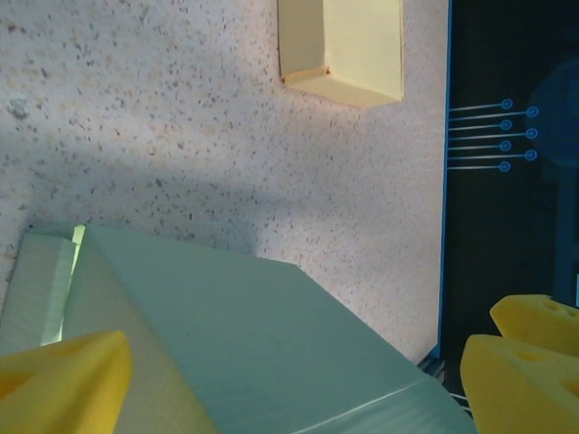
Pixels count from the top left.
Q: Let me know the depth of pixel x=156, y=226. [centimeters] Leave out the unit.
A: 21.2
Q: Taking depth into account, what's the distance between pixel x=388, y=346 and pixel x=568, y=43? [centimeters] Leave out the unit.
A: 67.0
Q: Order pixel x=445, y=31 and pixel x=545, y=432 by distance to the camera: which is closest?
A: pixel x=545, y=432
Q: Give me the range from the camera to pixel x=568, y=43. [centimeters] Leave out the unit.
A: 60.5
Q: If I drew a straight line from pixel x=175, y=193 to pixel x=156, y=226, how long would it be? [centimeters] Leave out the unit.
A: 2.2
Q: Which would the camera see as farther away: pixel x=194, y=208 or pixel x=388, y=346?
A: pixel x=194, y=208
Q: How far off is pixel x=175, y=193 from whoever took this picture? [centimeters] Leave out the unit.
A: 22.1
